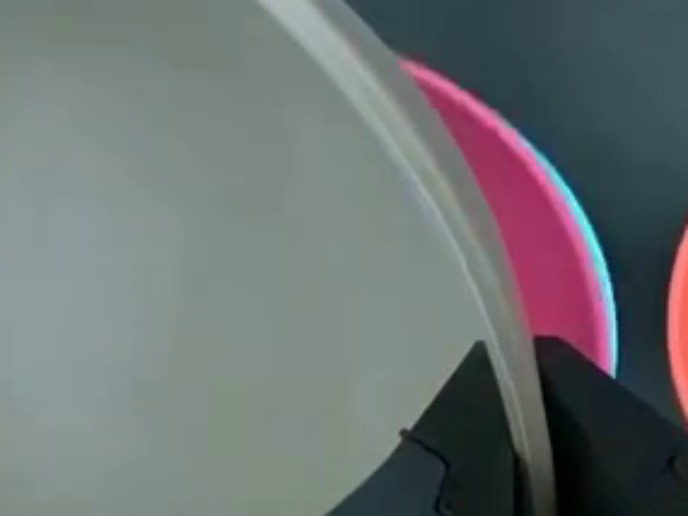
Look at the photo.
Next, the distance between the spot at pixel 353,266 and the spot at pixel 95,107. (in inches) Roughly 2 in.
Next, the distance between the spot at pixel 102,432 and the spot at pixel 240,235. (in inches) Roughly 2 in.
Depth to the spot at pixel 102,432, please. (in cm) Its depth is about 15 cm.
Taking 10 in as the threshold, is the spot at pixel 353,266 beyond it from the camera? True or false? False
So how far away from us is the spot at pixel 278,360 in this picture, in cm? Close to 13 cm.
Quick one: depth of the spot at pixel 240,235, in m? About 0.13 m from the camera.
